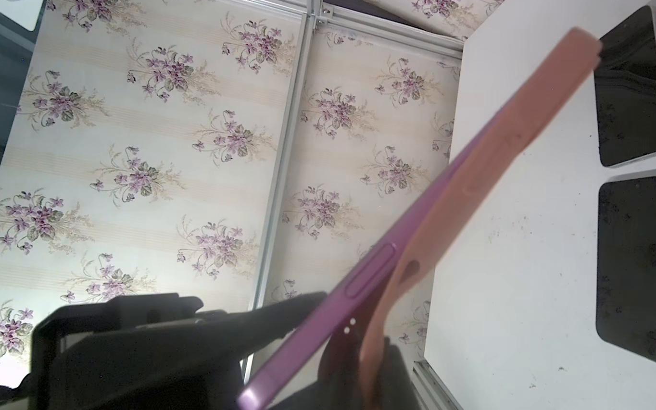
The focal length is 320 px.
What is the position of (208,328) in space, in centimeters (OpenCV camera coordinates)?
(-3.9, 3.8, 11.7)

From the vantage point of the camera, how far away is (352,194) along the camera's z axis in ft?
2.610

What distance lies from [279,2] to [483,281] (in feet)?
2.350

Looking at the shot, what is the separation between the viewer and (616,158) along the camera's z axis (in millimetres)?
302

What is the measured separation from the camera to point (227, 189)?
77.4cm

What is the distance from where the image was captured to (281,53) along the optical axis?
2.557 feet

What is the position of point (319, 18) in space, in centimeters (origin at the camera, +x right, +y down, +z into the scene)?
(-1.6, -41.8, 75.3)

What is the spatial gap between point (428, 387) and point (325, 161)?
0.512m

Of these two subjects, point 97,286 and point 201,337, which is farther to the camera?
point 97,286

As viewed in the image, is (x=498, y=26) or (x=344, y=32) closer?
(x=498, y=26)

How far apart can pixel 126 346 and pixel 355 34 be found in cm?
81.9

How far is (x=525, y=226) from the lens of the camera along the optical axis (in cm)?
43.8

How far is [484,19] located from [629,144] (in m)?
0.511

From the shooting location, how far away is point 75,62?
75.0 cm

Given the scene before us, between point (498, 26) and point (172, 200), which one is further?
point (172, 200)

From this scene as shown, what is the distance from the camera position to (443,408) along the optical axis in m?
0.607

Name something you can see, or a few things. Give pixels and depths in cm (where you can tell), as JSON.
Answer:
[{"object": "pink phone case", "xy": [524, 130]}, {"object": "tabletop", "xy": [524, 290], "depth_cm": 42.6}]

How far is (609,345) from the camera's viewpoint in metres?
0.296
